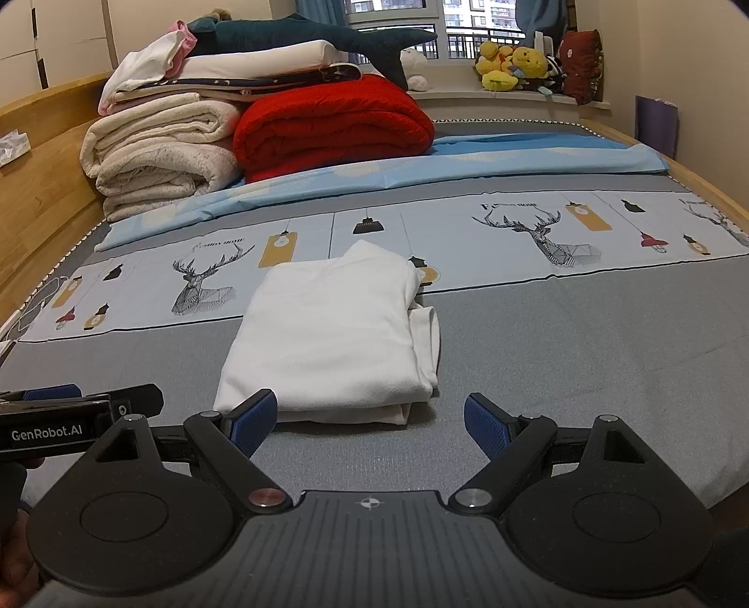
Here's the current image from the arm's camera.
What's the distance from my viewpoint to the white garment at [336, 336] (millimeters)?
355mm
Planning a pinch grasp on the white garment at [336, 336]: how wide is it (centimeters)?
23.2cm
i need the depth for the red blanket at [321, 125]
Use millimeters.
851mm
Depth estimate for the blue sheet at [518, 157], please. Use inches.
32.5in
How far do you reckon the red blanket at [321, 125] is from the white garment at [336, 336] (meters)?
0.736m
